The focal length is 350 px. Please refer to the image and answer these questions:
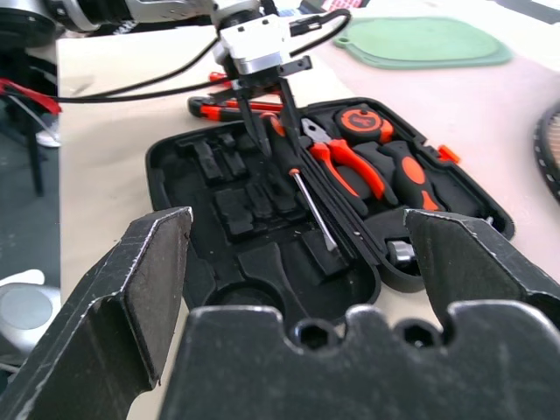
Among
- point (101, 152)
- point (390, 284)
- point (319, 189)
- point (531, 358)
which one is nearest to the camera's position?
point (531, 358)

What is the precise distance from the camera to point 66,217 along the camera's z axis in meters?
0.317

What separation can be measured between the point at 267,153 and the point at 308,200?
6.8 cm

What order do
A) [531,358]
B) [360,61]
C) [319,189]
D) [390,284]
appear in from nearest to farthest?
[531,358], [390,284], [319,189], [360,61]

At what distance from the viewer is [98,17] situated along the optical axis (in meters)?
0.318

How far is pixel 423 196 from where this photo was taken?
31.8 cm

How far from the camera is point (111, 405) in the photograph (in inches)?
2.37

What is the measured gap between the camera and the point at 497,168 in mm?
395

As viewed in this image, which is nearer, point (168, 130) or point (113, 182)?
point (113, 182)

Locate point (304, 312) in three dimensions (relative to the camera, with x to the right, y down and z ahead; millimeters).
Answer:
(19, 73, 243)

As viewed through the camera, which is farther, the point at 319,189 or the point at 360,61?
the point at 360,61

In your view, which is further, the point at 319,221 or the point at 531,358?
the point at 319,221

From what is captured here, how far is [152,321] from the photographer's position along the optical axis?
2.69 inches

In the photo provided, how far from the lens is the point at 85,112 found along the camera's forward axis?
0.430 m

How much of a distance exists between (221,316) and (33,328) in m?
0.436

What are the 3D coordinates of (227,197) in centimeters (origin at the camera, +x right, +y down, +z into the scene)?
(-4.5, -1.1, 31.3)

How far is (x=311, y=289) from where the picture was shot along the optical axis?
0.863 feet

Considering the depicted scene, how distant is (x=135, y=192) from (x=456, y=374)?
345mm

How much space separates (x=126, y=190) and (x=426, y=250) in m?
0.318

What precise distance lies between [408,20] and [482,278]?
76.6 centimetres

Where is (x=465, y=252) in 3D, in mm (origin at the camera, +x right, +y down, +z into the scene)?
(40, 9, 72)

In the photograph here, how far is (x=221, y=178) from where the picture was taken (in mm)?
340

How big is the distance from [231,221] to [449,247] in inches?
9.03
